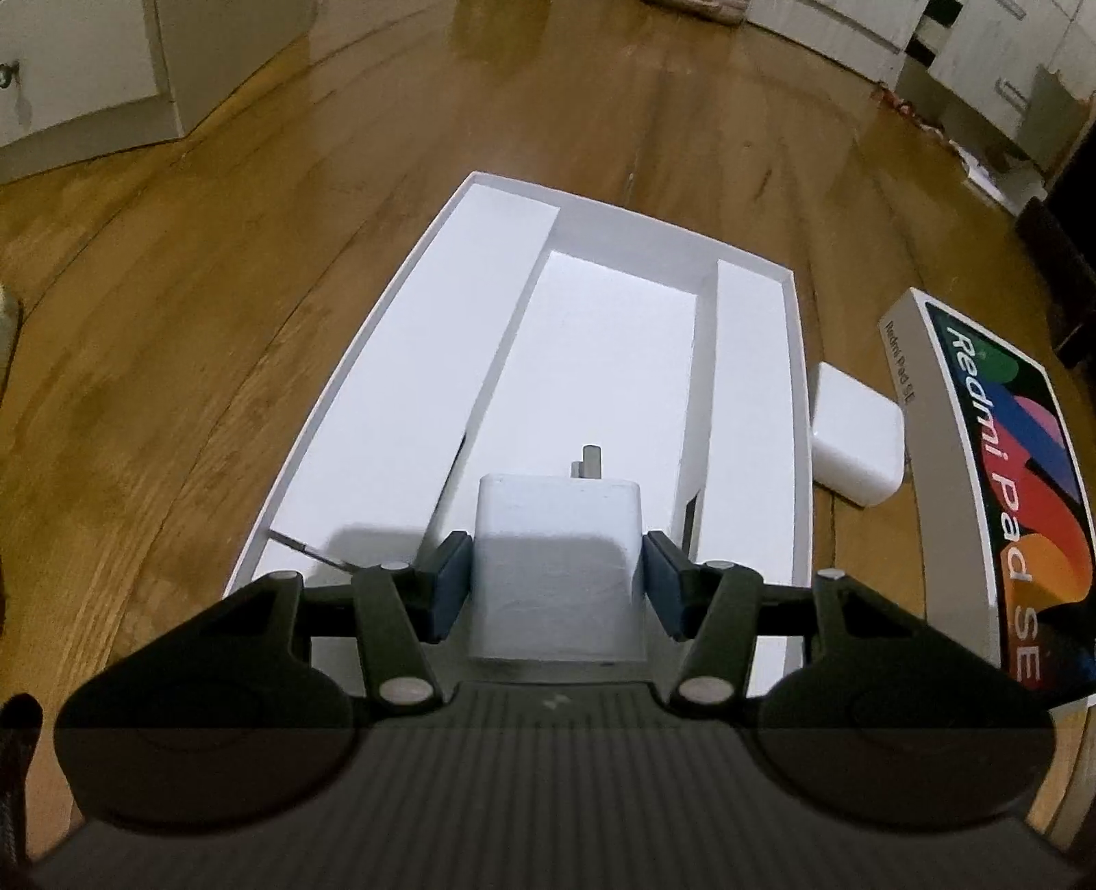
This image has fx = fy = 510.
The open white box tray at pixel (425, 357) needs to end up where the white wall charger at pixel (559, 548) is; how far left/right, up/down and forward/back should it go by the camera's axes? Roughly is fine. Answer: right: 0.04 m / down: 0.06 m / back: 0.02 m
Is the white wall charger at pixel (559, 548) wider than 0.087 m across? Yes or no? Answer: no
